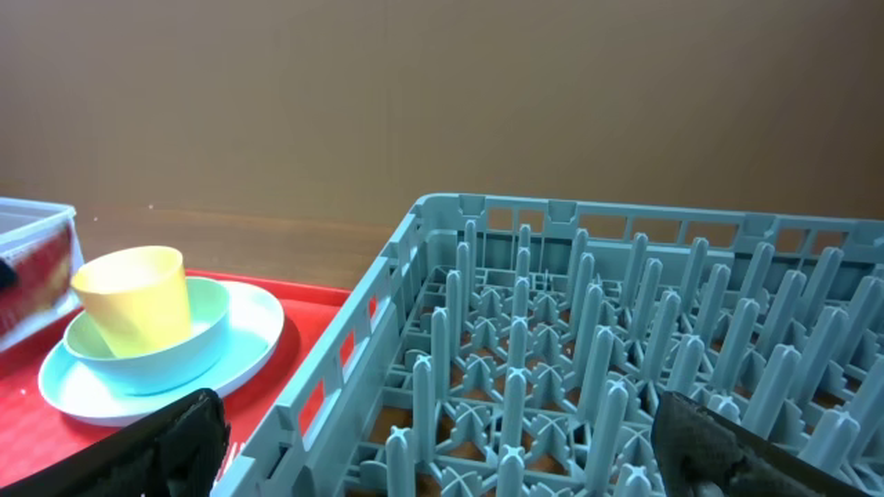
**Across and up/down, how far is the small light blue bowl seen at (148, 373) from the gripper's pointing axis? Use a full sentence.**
Move the gripper 0.209 m to the left and 0.144 m down.

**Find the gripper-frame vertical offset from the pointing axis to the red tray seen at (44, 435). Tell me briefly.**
The gripper should go 0.180 m down.

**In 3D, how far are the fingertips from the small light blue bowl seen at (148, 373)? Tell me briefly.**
Around 0.311 m to the small light blue bowl.

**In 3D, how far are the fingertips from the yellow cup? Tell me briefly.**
Around 0.344 m to the yellow cup.

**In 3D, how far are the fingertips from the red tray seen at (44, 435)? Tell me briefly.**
Around 0.366 m to the red tray.

